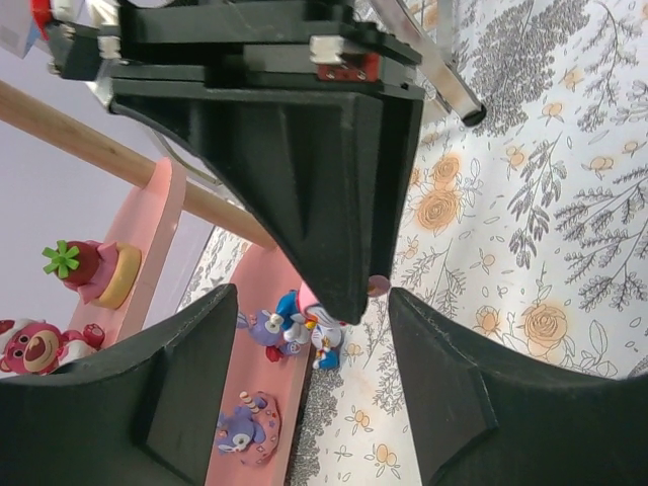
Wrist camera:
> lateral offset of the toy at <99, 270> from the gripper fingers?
Left 156 millimetres
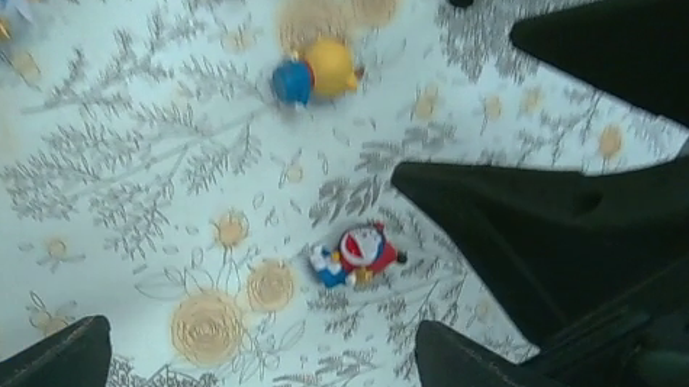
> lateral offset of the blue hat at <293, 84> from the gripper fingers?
Right 14 millimetres
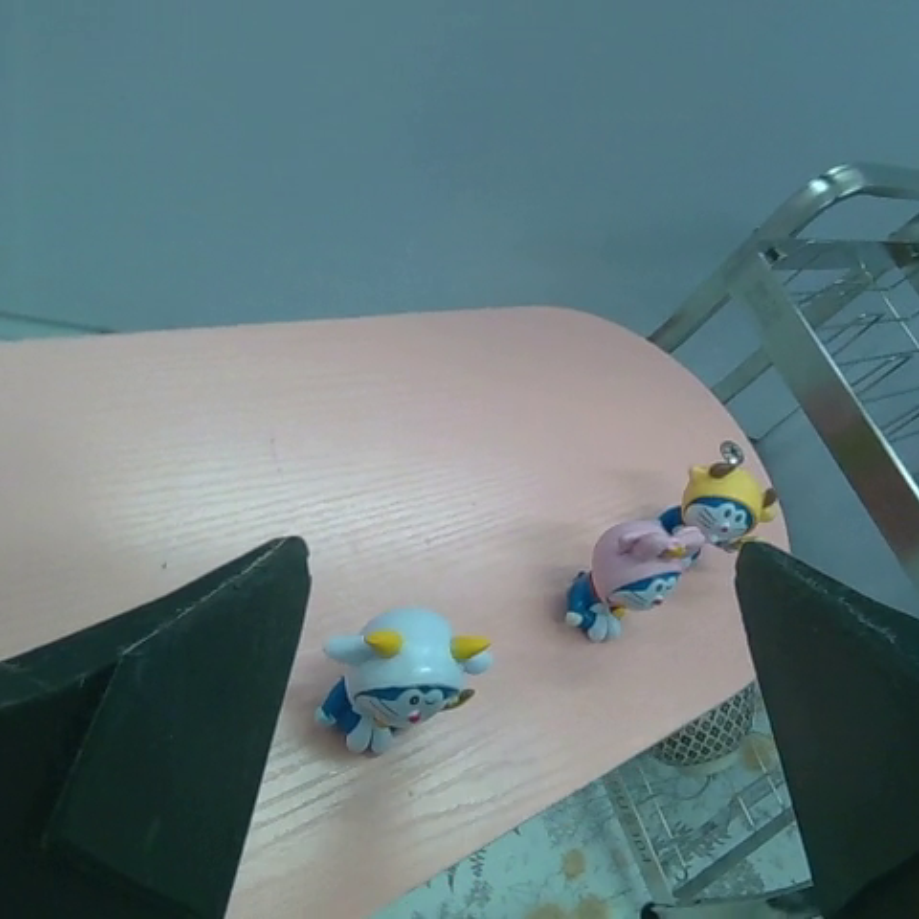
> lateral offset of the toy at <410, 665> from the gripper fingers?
Left 26 millimetres
